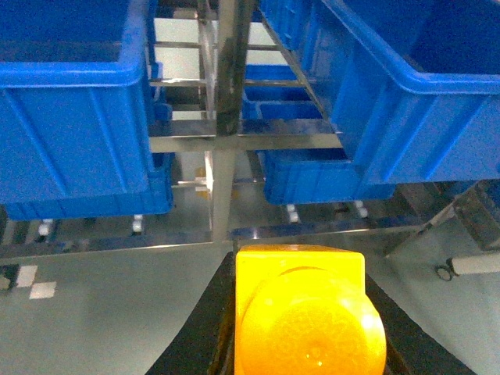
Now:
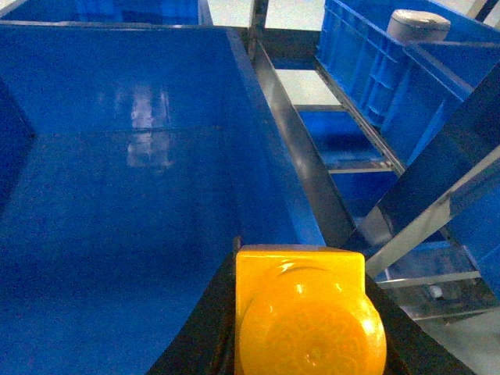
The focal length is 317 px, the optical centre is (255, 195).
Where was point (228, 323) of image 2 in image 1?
on the gripper
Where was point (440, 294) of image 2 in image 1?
[365, 214]
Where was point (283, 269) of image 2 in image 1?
moved
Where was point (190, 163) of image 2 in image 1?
hidden
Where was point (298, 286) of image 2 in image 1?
moved
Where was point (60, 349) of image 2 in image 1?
out of view
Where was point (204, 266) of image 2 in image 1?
hidden
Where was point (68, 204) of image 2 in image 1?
hidden
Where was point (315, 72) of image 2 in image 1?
[261, 23]
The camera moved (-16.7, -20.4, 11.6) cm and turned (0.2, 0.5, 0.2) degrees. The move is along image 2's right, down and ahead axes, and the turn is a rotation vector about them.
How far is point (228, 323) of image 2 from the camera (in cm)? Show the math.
In image 1: it moves with the camera, so can't triangulate
Depth by eye ≈ 7.5 cm
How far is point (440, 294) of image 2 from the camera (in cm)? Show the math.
In image 1: (365, 214)
Lens distortion: small
Corrected for the turn = (365, 214) rotated by (-0.2, -0.5, -0.2) degrees = (362, 215)
Disparity in y = 215 - 294 = -79 px
Pixels from centre = 215 - 195 = 20 px
Depth = (focal length * move down - pixels from centre * move ahead) / disparity = (317 * (-20.4) - 20 * 11.6) / (-79) = (-6466.8 - 232) / (-79) = -6698.8 / (-79) = 84.8 cm
